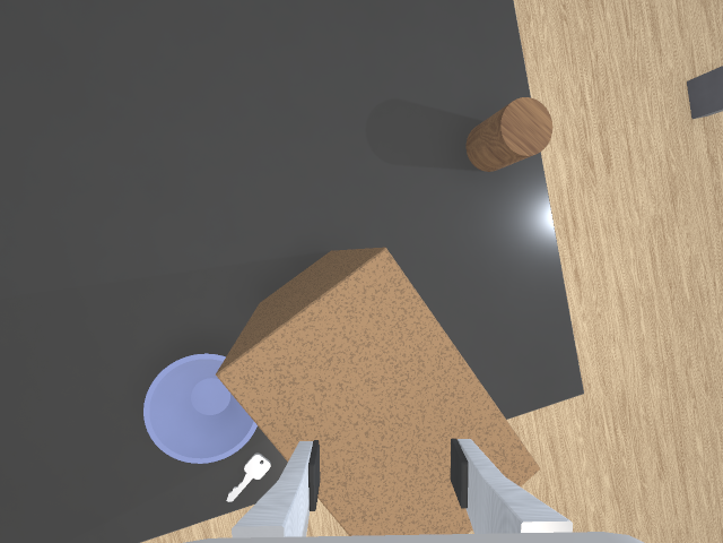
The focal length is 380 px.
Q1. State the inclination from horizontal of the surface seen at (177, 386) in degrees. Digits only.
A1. 47

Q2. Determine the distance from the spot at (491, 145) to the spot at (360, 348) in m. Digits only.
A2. 0.282

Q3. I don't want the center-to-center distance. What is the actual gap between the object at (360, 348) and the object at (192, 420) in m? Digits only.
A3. 0.041

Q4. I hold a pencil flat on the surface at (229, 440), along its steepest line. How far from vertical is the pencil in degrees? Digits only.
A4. 41

